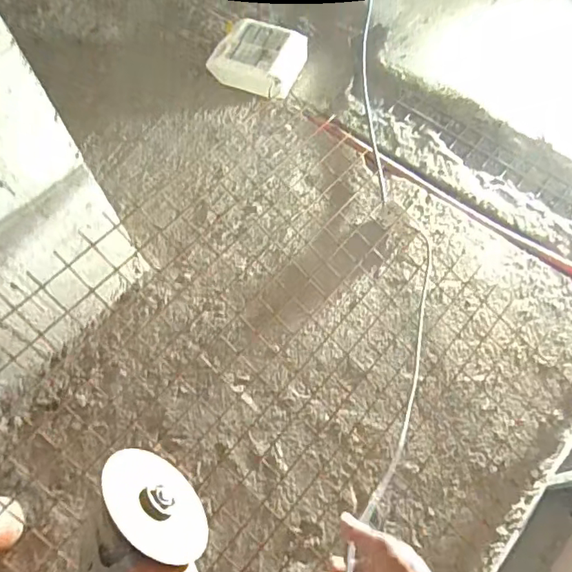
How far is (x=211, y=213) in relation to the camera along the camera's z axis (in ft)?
4.78

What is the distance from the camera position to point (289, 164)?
4.965ft

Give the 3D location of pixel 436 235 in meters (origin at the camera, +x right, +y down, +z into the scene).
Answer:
(0.405, -0.135, 1.394)

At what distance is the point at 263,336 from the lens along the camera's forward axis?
4.229 feet

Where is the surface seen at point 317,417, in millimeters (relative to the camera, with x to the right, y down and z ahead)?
(73, 301, 1187)

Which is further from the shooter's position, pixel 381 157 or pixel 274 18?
pixel 274 18

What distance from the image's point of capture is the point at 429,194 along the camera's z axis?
143.9 cm

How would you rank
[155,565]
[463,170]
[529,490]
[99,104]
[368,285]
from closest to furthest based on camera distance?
[155,565] < [529,490] < [368,285] < [463,170] < [99,104]

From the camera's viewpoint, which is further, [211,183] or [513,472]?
[211,183]

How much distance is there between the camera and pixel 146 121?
159.2cm

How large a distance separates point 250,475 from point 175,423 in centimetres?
21.4

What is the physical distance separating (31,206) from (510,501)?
3.705 ft

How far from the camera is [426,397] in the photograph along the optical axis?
1.18 meters

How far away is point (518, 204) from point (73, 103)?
4.454 ft

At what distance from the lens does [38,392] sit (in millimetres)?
1225

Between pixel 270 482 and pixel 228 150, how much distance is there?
0.94 metres

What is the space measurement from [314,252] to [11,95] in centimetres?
63.4

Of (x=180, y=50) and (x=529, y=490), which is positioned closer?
(x=529, y=490)

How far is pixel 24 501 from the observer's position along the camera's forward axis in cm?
114.1

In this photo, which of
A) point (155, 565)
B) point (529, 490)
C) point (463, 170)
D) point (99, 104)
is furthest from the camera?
point (99, 104)

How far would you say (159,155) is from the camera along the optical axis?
1.54 metres

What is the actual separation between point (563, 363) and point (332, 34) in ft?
3.99

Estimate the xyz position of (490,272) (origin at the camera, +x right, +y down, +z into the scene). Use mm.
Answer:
(526, -36, 1334)
